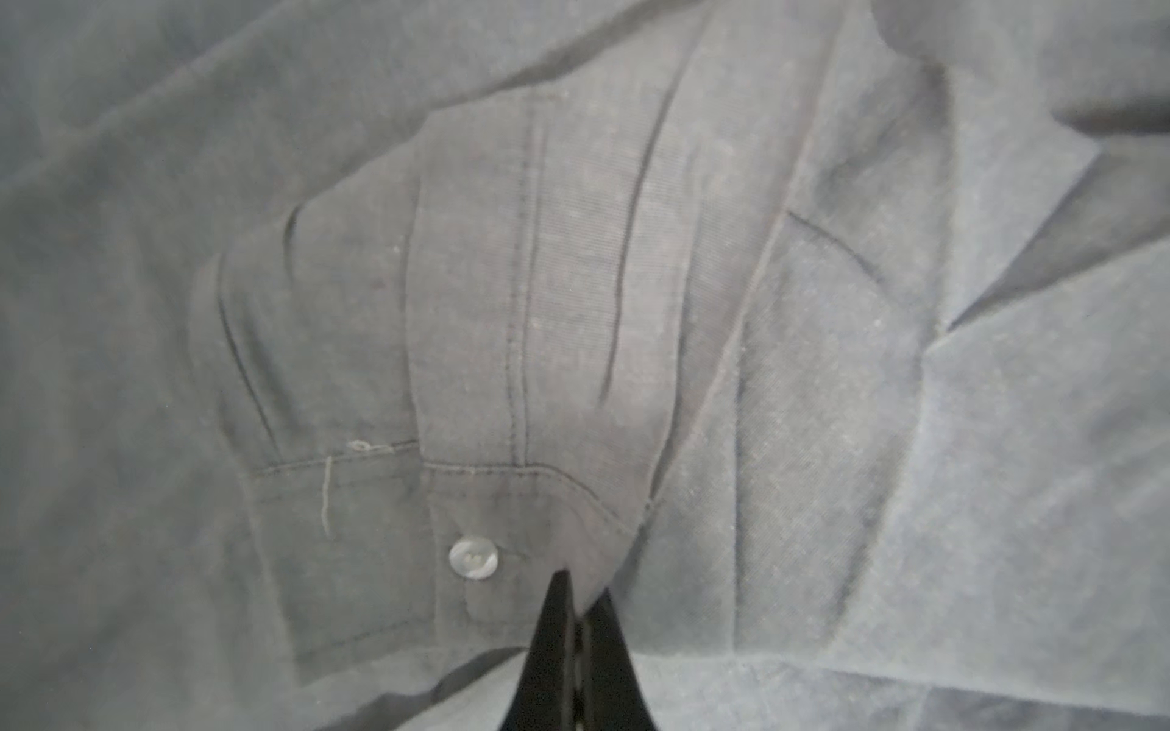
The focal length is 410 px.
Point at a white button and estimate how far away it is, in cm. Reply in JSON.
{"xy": [473, 557], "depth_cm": 10.3}
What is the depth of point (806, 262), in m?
0.094
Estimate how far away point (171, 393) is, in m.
0.113
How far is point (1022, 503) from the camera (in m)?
0.086
